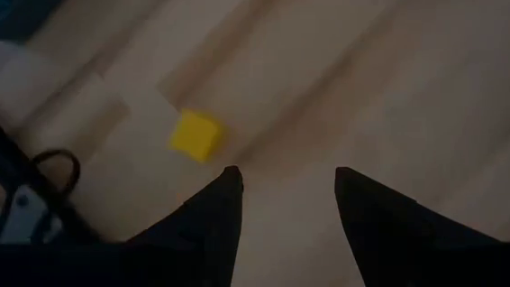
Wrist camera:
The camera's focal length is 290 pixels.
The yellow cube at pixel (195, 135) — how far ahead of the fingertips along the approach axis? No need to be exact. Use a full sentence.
In the pointing direction, the distance still to close between the jaws and the yellow cube at pixel (195, 135) is 11 cm.
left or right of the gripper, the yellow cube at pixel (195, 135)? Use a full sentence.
With the gripper as reference, the yellow cube at pixel (195, 135) sits to the left.
